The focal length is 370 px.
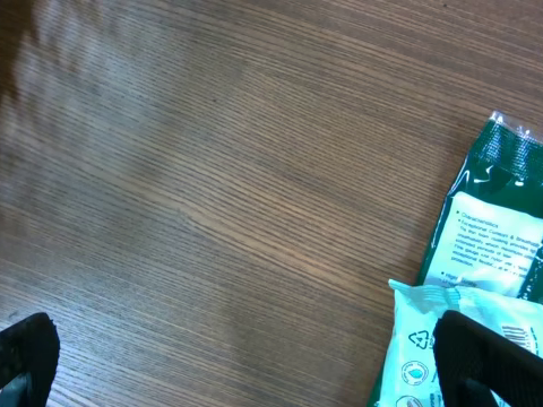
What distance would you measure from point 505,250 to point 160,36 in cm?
22.9

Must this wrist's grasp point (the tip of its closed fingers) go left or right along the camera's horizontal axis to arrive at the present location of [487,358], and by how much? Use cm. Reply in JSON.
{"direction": "right", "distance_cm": 5.1}

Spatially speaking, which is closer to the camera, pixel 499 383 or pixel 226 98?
pixel 499 383

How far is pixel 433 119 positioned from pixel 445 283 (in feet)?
0.303

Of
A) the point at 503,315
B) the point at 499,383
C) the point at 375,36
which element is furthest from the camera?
the point at 375,36

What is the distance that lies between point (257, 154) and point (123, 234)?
0.302ft

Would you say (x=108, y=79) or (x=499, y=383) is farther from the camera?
(x=108, y=79)

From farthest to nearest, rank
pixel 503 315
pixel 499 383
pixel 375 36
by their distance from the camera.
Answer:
pixel 375 36 → pixel 503 315 → pixel 499 383

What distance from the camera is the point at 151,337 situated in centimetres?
21.4

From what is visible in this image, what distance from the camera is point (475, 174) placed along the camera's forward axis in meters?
0.211

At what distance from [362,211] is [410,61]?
0.295 ft

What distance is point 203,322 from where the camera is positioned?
0.704 feet

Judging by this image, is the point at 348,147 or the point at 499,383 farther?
the point at 348,147

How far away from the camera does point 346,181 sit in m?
0.214

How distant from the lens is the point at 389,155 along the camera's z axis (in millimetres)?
215

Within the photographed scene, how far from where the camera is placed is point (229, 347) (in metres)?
0.215

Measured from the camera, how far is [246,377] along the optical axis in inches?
8.50

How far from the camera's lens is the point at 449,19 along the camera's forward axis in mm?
214

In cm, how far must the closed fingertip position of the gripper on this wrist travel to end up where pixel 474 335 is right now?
5.3

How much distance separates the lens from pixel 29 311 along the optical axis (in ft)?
0.697

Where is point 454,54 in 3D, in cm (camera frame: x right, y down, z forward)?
(10.3, -8.5, 21.4)

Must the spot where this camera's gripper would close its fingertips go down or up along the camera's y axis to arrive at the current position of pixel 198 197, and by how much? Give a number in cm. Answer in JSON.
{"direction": "up", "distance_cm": 3.8}

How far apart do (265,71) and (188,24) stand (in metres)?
0.053

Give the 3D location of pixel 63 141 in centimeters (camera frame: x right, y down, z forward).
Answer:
(-12.4, -3.7, 21.1)

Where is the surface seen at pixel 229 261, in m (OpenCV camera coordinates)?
(-0.025, 0.034, 0.214)

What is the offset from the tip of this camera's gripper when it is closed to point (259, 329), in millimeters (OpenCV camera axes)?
(0, 40, 121)

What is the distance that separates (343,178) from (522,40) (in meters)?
0.127
